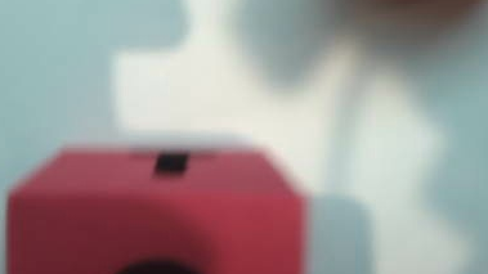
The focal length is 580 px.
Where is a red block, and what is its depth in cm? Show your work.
Location: (155, 263)
Edge pixels: (8, 267), (300, 267)
Span in the image = 300 - 8 = 292 px
Actual span ≈ 4.8 cm
Distance = focal length * actual span / span in the image = 580 * 4.8 / 292 = 9.5 cm
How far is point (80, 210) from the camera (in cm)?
9.6
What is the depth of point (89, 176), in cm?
11.0
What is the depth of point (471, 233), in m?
0.154
